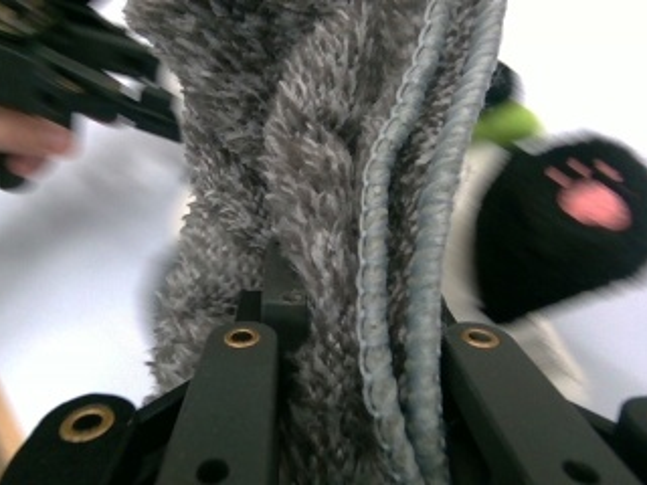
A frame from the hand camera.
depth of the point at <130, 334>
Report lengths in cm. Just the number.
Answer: 26.1
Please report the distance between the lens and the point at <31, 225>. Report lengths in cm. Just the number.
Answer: 33.4
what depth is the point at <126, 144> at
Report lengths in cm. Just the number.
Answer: 34.6
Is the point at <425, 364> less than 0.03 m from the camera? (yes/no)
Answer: no
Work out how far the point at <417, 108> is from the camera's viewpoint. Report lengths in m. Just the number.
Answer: 0.078
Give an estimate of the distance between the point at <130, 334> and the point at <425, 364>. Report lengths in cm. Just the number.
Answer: 23.8
